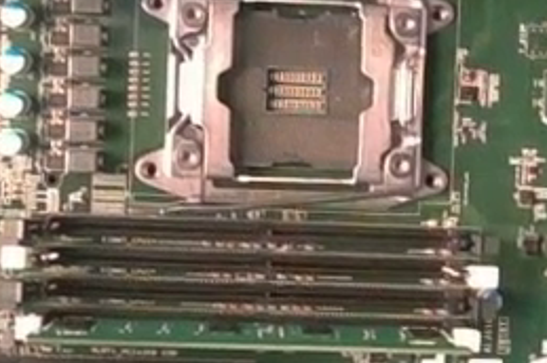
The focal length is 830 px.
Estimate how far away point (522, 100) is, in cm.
28.2
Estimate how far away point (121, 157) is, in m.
0.277
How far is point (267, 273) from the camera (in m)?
0.278
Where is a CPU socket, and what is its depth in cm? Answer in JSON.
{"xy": [296, 72], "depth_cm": 27.7}
